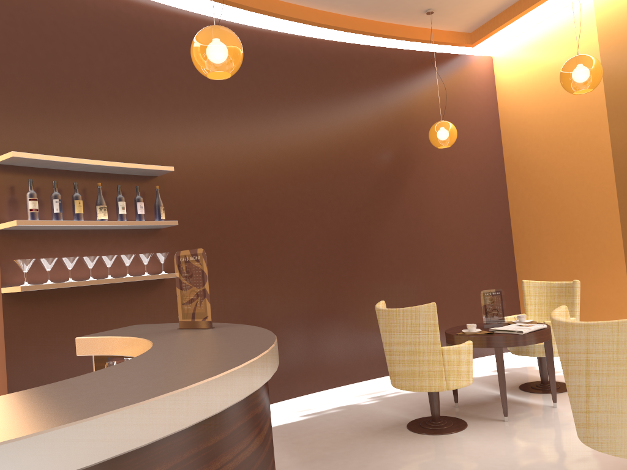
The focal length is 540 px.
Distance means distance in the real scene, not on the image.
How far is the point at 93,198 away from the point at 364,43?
3.69 metres

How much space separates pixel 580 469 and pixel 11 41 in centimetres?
467

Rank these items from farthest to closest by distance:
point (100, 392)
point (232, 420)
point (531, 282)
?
point (531, 282) > point (232, 420) > point (100, 392)

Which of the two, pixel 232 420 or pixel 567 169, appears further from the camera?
pixel 567 169

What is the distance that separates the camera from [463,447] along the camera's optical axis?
383 centimetres

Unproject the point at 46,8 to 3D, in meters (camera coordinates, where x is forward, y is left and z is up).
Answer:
(4.04, 1.98, 1.69)

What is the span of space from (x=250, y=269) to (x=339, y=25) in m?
2.76

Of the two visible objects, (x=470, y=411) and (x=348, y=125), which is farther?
(x=348, y=125)

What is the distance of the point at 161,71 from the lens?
4.74 m

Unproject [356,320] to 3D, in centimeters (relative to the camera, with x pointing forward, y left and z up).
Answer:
(576, -45, -91)

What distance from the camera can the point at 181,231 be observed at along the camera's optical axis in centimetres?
471

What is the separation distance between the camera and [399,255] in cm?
610

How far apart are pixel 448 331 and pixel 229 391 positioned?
3605mm

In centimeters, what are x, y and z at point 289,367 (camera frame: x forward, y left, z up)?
(529, 23, -129)

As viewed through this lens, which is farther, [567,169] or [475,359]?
[475,359]

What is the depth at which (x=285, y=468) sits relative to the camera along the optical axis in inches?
147

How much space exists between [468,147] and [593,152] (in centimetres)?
145

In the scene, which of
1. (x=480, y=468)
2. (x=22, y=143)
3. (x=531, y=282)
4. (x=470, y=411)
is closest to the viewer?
(x=480, y=468)

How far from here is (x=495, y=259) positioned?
665cm

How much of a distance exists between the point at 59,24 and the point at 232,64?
1918mm

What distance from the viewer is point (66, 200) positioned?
4.00 m

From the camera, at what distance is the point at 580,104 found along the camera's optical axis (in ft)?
18.8

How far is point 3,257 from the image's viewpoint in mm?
3612
